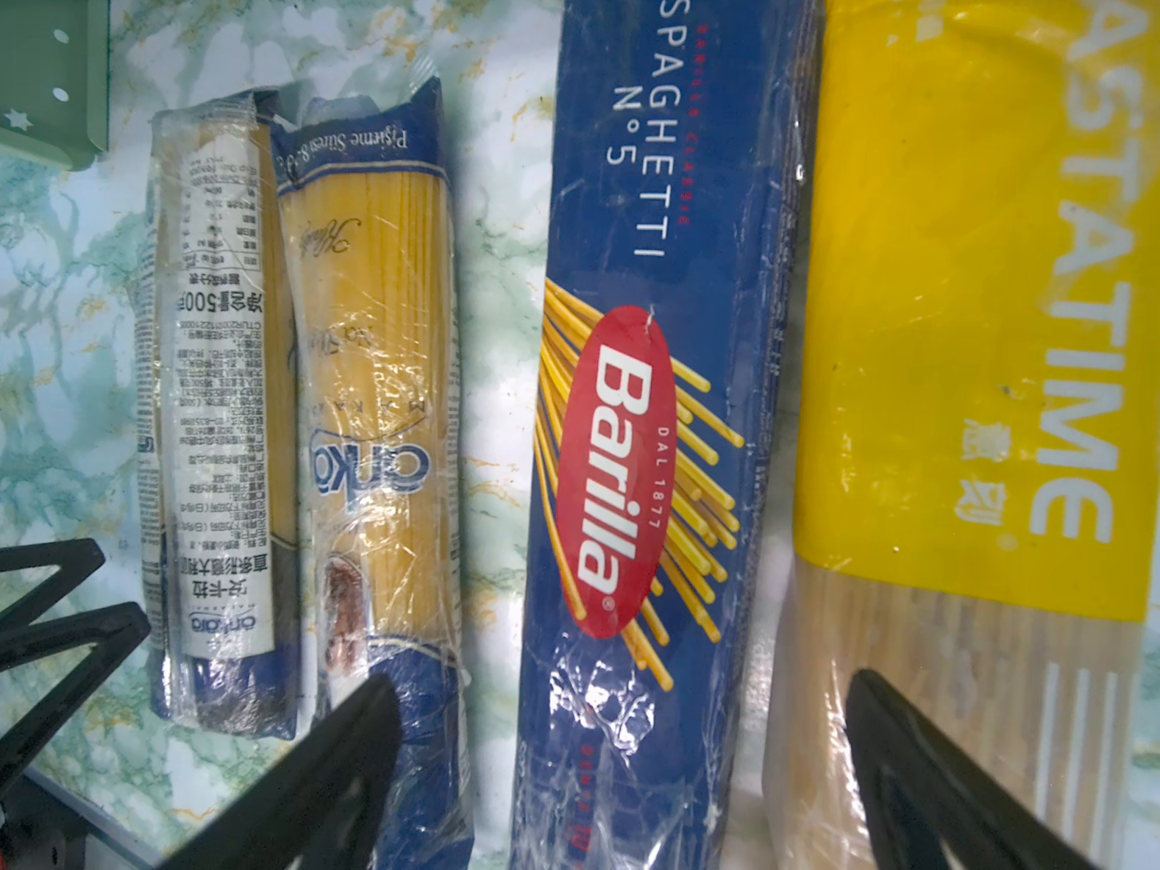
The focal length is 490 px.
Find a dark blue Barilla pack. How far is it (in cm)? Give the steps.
Location: (686, 71)
Edges: (536, 419), (770, 436)
Size in the image = √((770 − 536)² + (436 − 419)²) = 235 px
Real size ≈ 6.6 cm
Depth = focal length × real size ÷ size in the image = 490 × 6.6 ÷ 235 = 13.8 cm
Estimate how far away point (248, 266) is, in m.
0.22
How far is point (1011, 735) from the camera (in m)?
0.11
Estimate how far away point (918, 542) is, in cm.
11.7
